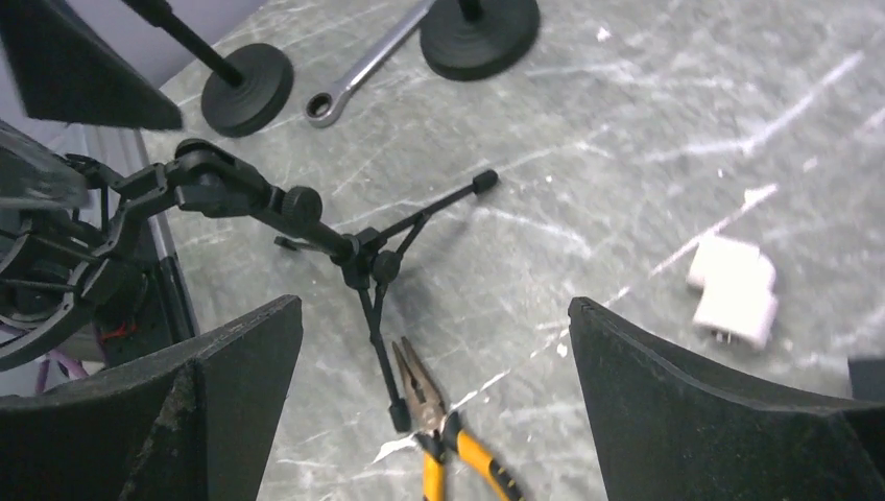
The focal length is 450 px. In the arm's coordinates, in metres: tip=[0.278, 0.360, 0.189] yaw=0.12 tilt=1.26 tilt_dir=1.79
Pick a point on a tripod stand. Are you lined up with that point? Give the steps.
Tripod stand: at (369, 263)
Going straight down, the gripper lands at: (524, 367)
Gap right in the image ≈ -0.089 m
Gap up in the image ≈ 0.064 m
Image right, in the arm's axes = (cos(yaw), sin(yaw)) = (cos(0.12), sin(0.12)) = (0.993, 0.120)
Image up, in the arm's axes = (-sin(yaw), cos(yaw)) = (-0.120, 0.993)
Move = gap right × image right + gap up × image up = -0.089 × (0.993, 0.120) + 0.064 × (-0.120, 0.993) = (-0.096, 0.053) m
Goal = tip + move = (0.278, 0.360) + (-0.096, 0.053) = (0.182, 0.413) m
Length of the move = √((-0.096)² + 0.053²) = 0.110 m
Lined up (within 0.02 m)? 0.110 ≥ 0.02, so no
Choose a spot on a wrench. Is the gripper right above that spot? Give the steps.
Wrench: at (324, 109)
Going straight down, the gripper lands at: (524, 367)
Gap right in the image ≈ -0.180 m
Gap up in the image ≈ 0.252 m
Image right, in the arm's axes = (cos(yaw), sin(yaw)) = (cos(0.12), sin(0.12)) = (0.993, 0.120)
Image up, in the arm's axes = (-sin(yaw), cos(yaw)) = (-0.120, 0.993)
Move = gap right × image right + gap up × image up = -0.180 × (0.993, 0.120) + 0.252 × (-0.120, 0.993) = (-0.209, 0.229) m
Goal = tip + move = (0.278, 0.360) + (-0.209, 0.229) = (0.069, 0.589) m
Length of the move = √((-0.209)² + 0.229²) = 0.310 m
Lined up (within 0.02 m)? 0.310 ≥ 0.02, so no
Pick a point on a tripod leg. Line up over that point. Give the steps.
Tripod leg: at (401, 418)
Going straight down, the gripper lands at: (524, 367)
Gap right in the image ≈ -0.084 m
Gap up in the image ≈ -0.032 m
Image right, in the arm's axes = (cos(yaw), sin(yaw)) = (cos(0.12), sin(0.12)) = (0.993, 0.120)
Image up, in the arm's axes = (-sin(yaw), cos(yaw)) = (-0.120, 0.993)
Move = gap right × image right + gap up × image up = -0.084 × (0.993, 0.120) + (-0.032) × (-0.120, 0.993) = (-0.080, -0.042) m
Goal = tip + move = (0.278, 0.360) + (-0.080, -0.042) = (0.198, 0.318) m
Length of the move = √((-0.080)² + (-0.042)²) = 0.090 m
Lined up to begin with (within 0.02 m)? 0.090 ≥ 0.02, so no
